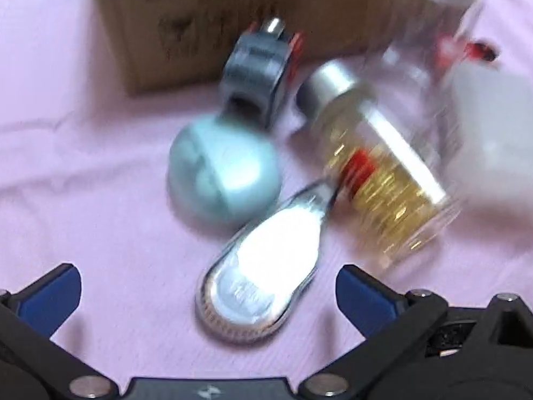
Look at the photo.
Judging by the image, how wide do you think the silver oval case at 259,272 is, in cm? Round it. Format: JSON -> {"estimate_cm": 4}
What distance separates the silver oval case at 259,272 from the camera, in cm? Round it. Format: JSON -> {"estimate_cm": 16}
